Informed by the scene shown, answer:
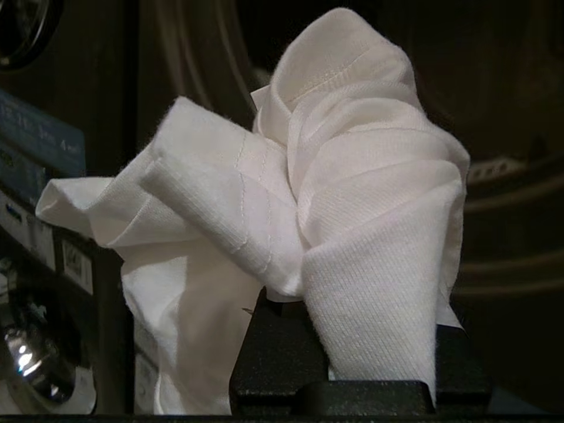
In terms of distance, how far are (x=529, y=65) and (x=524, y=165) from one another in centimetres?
6.9

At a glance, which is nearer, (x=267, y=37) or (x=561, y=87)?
(x=561, y=87)

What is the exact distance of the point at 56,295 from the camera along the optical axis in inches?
35.18

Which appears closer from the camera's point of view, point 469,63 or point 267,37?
point 469,63

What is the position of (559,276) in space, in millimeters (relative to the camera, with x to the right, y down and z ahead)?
(204, 48, 265)

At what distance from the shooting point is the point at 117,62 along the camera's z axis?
1.771ft

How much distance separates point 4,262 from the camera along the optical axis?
3.493 ft

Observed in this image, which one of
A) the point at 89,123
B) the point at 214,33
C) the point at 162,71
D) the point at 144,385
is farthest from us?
the point at 144,385

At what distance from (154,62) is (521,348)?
0.505 meters

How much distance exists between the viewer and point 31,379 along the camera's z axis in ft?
3.813

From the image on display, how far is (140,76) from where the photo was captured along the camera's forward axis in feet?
1.741

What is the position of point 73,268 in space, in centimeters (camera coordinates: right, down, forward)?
(-42.0, 11.6, 79.0)

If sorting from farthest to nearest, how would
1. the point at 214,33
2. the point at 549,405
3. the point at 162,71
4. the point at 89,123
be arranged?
the point at 89,123 → the point at 162,71 → the point at 214,33 → the point at 549,405

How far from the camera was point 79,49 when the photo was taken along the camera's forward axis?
1.869 feet

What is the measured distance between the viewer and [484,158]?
27.8cm

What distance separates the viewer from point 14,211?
0.860m

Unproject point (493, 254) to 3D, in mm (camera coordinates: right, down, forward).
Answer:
(167, 34, 289)

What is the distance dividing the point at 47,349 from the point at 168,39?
99.1cm

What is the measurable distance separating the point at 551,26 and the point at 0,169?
38.58 inches

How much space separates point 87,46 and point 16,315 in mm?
929

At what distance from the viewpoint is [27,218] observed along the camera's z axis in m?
0.829

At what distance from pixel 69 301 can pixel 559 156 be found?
922mm

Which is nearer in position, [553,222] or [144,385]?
[553,222]
